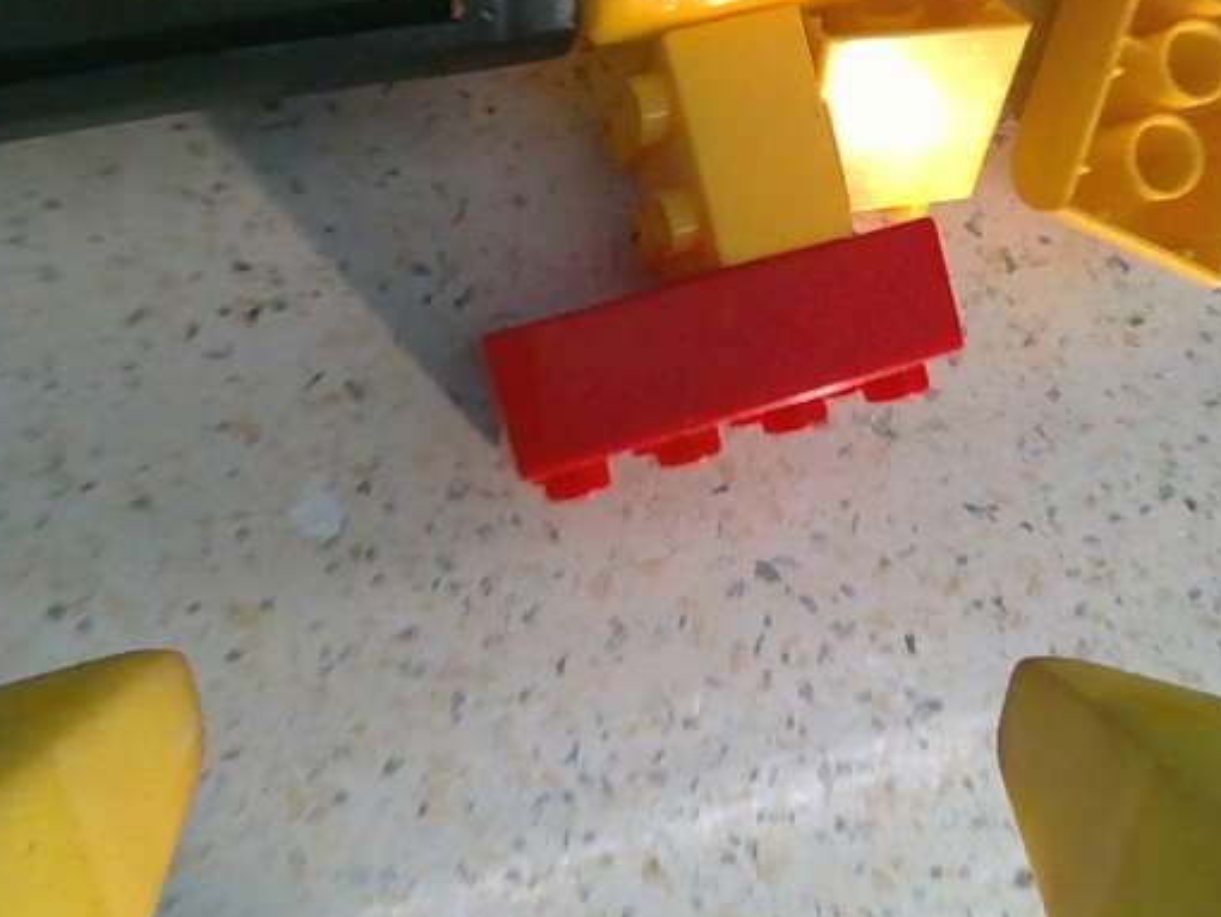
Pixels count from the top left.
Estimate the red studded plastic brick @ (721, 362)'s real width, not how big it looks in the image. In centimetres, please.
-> 2.0 cm
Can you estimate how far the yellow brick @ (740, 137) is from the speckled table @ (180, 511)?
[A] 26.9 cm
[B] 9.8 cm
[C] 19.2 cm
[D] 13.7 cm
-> B
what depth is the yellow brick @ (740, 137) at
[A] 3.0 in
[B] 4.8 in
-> B
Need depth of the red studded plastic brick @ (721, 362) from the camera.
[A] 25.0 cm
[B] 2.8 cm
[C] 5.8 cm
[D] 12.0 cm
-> D
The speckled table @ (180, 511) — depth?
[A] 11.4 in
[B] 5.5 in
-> B
